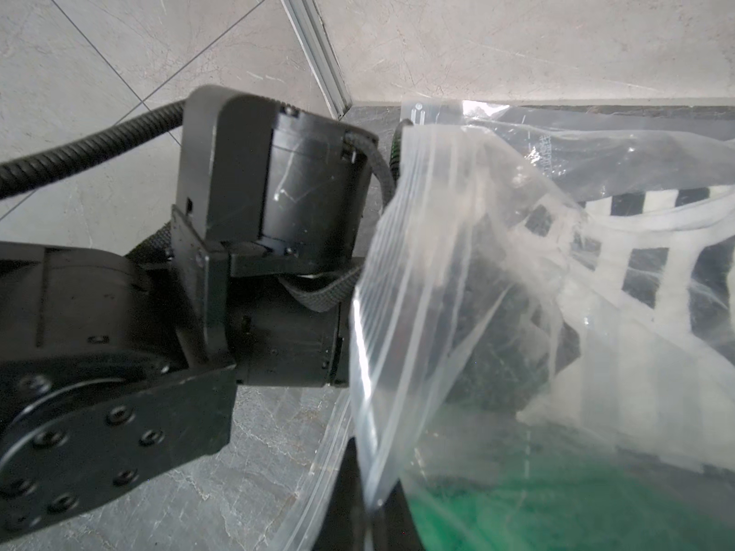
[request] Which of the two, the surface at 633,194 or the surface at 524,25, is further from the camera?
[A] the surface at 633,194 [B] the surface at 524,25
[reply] B
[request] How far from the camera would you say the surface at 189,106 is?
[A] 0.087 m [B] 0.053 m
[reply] A
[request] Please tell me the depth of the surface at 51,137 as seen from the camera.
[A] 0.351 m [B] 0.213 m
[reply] A
